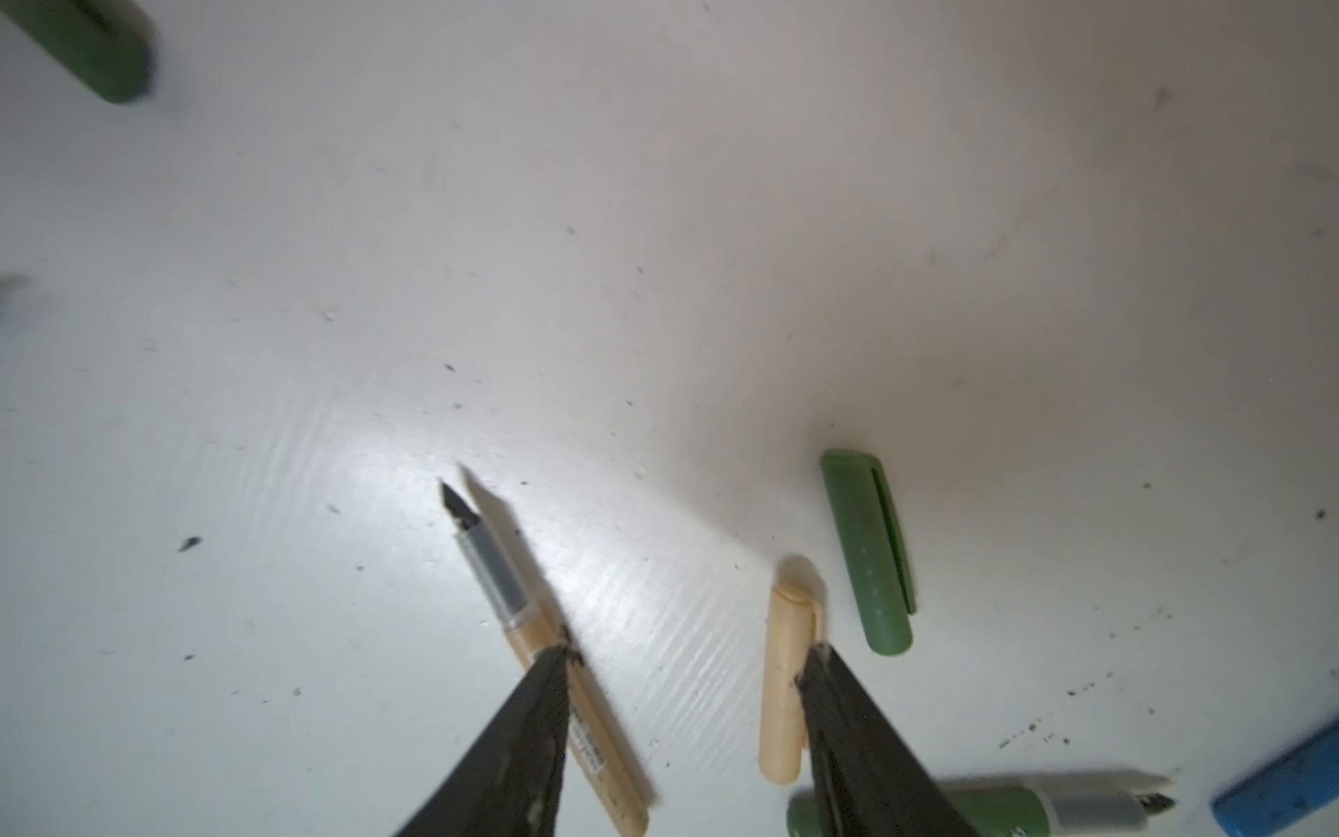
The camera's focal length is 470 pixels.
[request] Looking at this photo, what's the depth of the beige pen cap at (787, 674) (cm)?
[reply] 14.1 centimeters
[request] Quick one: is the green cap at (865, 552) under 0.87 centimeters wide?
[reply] no
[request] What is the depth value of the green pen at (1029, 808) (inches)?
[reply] 5.8 inches
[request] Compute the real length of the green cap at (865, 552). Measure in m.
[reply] 0.059 meters
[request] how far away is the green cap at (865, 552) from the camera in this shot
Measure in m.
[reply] 0.132 meters
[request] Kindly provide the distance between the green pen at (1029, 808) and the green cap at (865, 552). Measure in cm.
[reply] 9.9 centimeters
